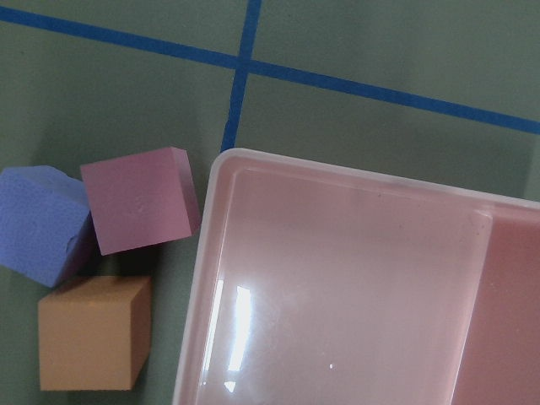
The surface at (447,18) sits 310 millimetres from the camera.
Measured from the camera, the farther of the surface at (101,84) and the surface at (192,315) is the surface at (101,84).
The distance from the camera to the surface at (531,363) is 282 millimetres.
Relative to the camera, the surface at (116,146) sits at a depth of 303 millimetres.
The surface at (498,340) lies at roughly 310 millimetres from the camera.
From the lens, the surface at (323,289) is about 325 millimetres away.
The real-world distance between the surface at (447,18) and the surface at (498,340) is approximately 260 millimetres.
